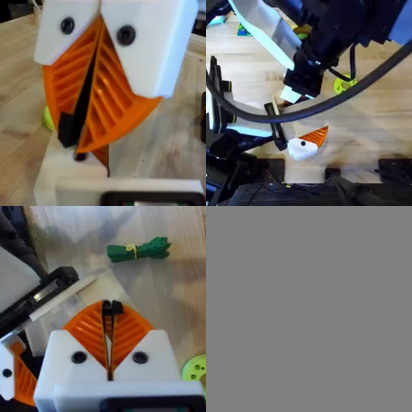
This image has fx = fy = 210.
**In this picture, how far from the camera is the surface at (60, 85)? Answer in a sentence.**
From the look of it, the surface at (60, 85) is 0.138 m from the camera.

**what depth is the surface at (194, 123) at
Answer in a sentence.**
The distance between the lens and the surface at (194, 123) is 0.463 m.

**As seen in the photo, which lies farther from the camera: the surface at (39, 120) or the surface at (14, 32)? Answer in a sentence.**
Of the surface at (39, 120) and the surface at (14, 32), the one sitting further away is the surface at (14, 32).

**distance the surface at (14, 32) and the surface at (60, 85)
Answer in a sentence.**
The surface at (14, 32) and the surface at (60, 85) sit about 0.654 m from each other.

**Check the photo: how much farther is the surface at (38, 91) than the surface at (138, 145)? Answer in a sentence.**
The range offset of the surface at (38, 91) beyond the surface at (138, 145) is 0.078 m.

